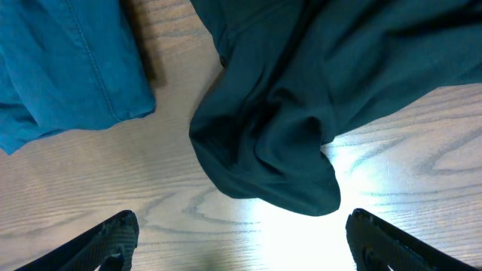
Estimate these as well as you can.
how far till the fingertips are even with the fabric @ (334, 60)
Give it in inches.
7.2 inches.
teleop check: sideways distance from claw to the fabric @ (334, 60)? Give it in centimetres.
9.2 centimetres right.
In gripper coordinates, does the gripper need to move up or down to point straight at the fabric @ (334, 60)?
Up.
